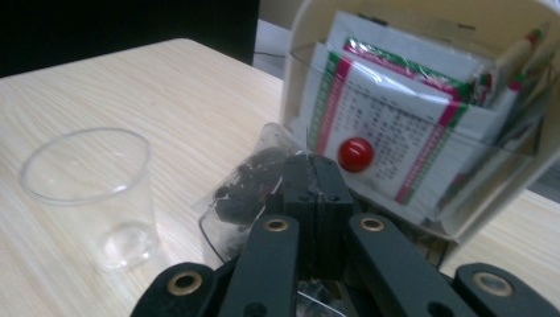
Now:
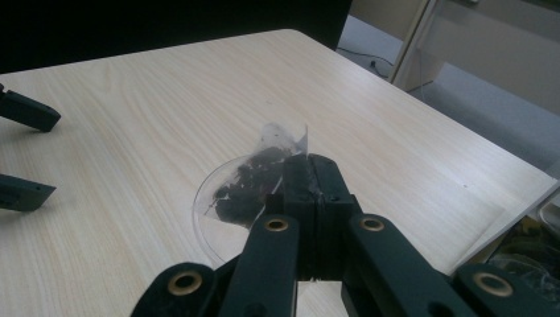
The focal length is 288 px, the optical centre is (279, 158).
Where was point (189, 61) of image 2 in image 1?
[76, 77]
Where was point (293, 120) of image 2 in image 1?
[176, 115]
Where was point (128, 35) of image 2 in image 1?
[24, 60]
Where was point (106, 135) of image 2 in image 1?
out of view
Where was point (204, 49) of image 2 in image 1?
[92, 65]
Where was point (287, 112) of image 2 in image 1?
[170, 110]
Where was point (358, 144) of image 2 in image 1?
[233, 126]
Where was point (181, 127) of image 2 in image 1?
[66, 135]
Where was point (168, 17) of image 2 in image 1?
[67, 39]
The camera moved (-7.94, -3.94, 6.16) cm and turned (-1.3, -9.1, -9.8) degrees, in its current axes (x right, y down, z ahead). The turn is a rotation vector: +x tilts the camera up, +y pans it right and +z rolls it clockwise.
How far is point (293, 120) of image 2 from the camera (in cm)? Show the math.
Match in image 1: (176, 115)
Lens distortion: small
With the camera's turn undone = (176, 115) rotated by (1.3, 9.1, 9.8) degrees = (234, 98)
Disparity in x = 234 - 293 = -59 px
Pixels from centre = 234 - 279 = -45 px
Depth = (focal length × move right - pixels from centre × move ahead) / disparity = (288 × (-7.94) - (-45) × 6.16) / (-59) = (-2286.72 - (-277.2)) / (-59) = -2009.52 / (-59) = 34.1 cm
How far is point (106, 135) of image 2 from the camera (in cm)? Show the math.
Match in image 1: out of view, so can't triangulate
Depth ≈ 27.6 cm
